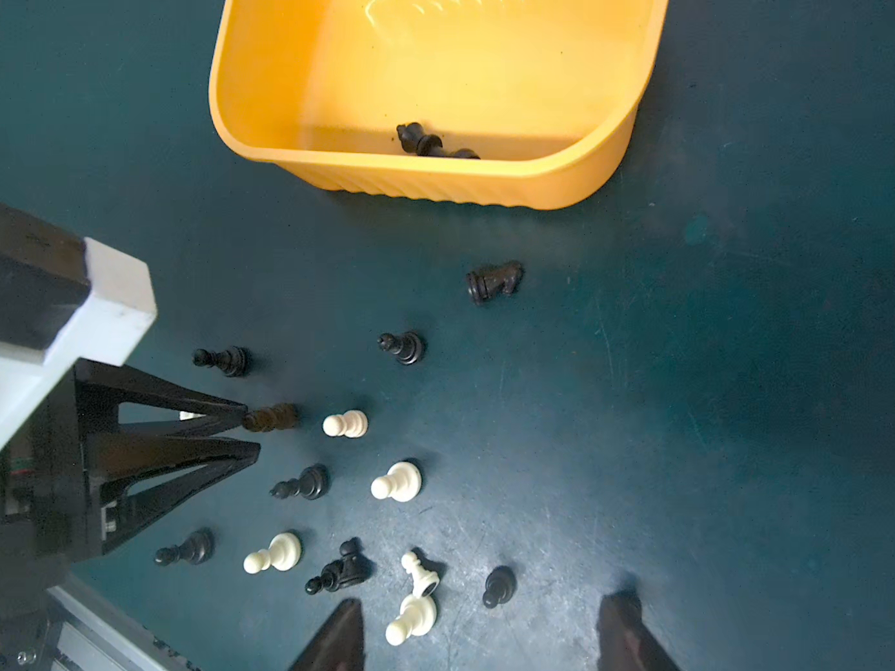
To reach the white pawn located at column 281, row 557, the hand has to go left.
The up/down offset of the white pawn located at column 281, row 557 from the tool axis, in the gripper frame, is 0.13 m down.
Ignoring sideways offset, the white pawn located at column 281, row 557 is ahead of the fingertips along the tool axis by 0.14 m.
